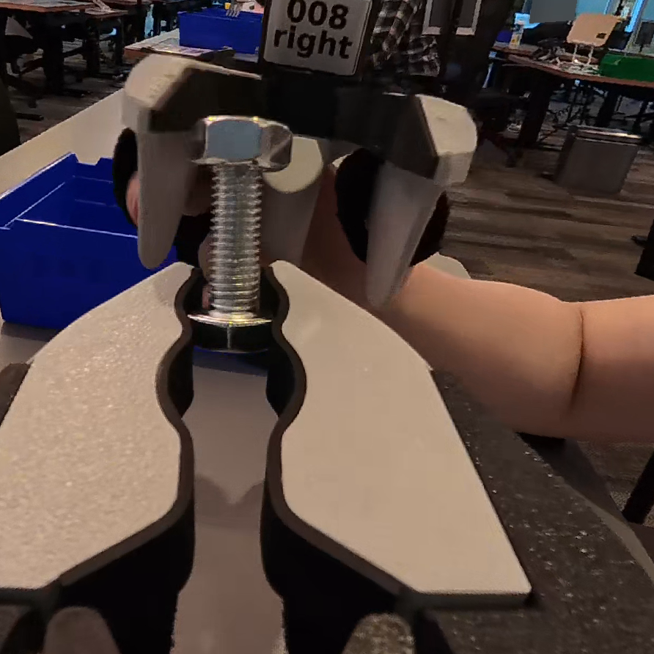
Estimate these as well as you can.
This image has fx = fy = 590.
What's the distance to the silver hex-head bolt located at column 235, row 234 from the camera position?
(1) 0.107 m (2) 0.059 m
1
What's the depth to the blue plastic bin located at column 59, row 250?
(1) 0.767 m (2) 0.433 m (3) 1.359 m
2
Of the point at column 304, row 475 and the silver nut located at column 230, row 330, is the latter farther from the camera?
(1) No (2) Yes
2
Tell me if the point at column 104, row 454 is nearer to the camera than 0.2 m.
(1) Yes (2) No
1
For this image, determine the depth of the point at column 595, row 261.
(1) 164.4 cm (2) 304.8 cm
2
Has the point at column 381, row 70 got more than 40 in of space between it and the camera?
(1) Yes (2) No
1
